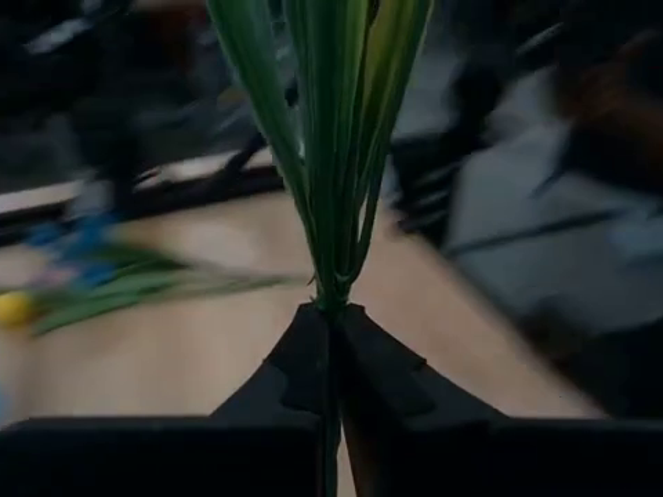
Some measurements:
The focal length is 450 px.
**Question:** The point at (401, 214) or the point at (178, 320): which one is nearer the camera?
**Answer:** the point at (178, 320)

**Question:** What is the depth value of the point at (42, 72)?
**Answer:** 13.6 inches

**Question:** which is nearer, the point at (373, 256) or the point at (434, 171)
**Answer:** the point at (373, 256)

